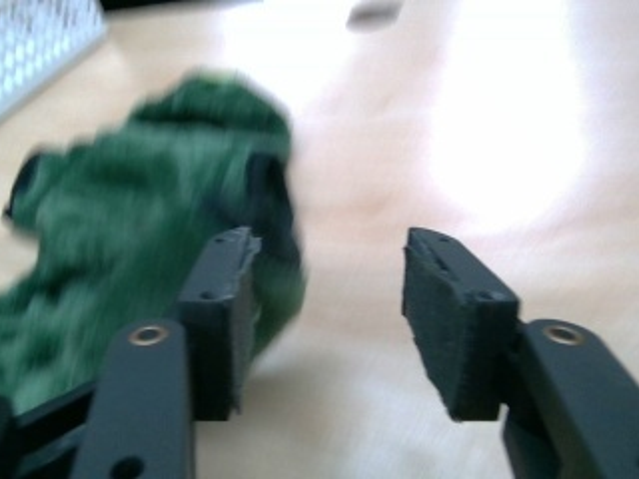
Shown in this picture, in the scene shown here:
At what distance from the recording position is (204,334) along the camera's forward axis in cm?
7.1

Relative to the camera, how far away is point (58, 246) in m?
0.209

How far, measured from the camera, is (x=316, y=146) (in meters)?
0.275

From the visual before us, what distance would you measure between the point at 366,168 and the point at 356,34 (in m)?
0.200

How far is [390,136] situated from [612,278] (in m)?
0.142

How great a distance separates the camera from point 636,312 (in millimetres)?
166

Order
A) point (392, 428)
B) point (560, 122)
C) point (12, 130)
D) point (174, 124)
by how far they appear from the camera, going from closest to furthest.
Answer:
point (392, 428) → point (560, 122) → point (174, 124) → point (12, 130)

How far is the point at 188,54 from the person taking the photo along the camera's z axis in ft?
1.410

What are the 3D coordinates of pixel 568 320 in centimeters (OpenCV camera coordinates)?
(9.3, 3.0, 16.7)

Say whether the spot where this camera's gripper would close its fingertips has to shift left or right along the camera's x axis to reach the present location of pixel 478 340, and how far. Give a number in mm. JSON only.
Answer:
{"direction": "right", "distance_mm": 24}

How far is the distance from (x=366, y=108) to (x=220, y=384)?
25.6 cm

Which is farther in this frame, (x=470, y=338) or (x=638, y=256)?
(x=638, y=256)

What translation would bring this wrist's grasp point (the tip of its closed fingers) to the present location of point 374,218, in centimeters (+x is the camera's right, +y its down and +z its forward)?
(2.5, -1.7, 10.9)

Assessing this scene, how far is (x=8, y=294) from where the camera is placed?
20.4cm

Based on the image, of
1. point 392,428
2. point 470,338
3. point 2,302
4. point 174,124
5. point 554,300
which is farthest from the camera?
point 174,124

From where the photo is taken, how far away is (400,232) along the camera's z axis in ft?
0.696

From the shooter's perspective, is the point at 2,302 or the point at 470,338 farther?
the point at 2,302

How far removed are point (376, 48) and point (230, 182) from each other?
21.9 cm

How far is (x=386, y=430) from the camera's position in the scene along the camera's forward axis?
149mm

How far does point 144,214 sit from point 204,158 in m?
0.043

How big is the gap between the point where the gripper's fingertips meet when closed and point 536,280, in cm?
11.0

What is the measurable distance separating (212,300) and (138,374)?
0.016m

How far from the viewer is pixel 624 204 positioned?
0.663 feet

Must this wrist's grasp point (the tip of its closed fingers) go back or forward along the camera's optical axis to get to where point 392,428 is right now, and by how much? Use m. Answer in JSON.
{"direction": "forward", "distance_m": 0.036}

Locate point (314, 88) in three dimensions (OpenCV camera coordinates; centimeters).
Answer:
(-0.4, -11.6, 33.3)

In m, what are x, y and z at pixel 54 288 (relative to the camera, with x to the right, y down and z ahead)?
(-0.130, 0.024, 0.205)

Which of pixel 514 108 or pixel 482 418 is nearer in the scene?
pixel 482 418
